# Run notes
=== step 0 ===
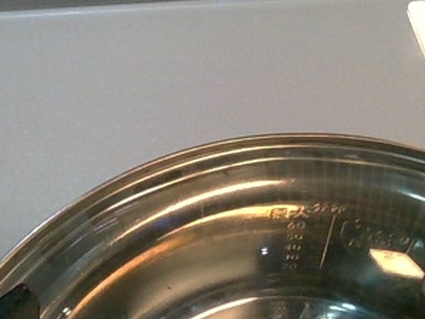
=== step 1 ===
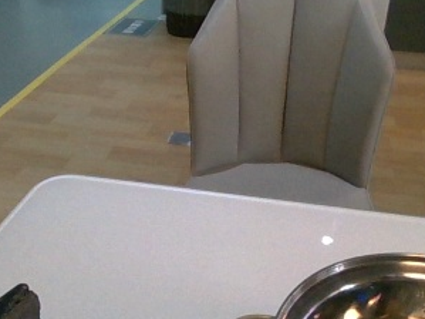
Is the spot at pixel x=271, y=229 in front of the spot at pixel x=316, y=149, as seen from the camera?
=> yes
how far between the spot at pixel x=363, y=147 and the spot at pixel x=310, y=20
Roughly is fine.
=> 32 cm
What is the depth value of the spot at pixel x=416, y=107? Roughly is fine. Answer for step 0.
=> 42 cm
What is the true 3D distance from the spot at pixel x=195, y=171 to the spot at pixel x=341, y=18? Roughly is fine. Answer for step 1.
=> 51 cm
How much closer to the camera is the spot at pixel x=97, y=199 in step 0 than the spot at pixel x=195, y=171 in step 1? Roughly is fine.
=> 125 cm
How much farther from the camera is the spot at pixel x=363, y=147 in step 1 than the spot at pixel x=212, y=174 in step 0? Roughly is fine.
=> 114 cm
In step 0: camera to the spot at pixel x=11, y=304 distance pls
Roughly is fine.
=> 9 cm
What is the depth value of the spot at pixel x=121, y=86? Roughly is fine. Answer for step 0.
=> 44 cm
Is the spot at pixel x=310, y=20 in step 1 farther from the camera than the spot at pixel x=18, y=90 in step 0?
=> yes
